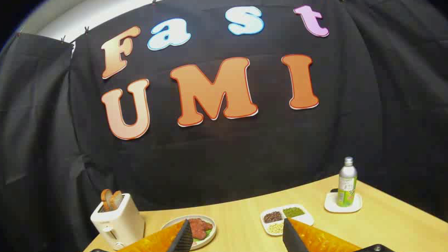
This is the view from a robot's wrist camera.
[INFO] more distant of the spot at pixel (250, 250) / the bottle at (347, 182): the bottle at (347, 182)
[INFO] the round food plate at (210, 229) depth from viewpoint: 47.4 centimeters
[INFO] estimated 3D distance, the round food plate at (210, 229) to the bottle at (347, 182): 45.3 centimeters
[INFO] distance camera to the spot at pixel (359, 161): 73.6 centimeters
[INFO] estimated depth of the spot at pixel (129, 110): 78.0 centimeters
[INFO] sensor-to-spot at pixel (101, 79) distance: 78.4 centimeters
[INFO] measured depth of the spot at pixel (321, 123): 74.8 centimeters
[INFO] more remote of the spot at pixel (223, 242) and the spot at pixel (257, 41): the spot at pixel (257, 41)
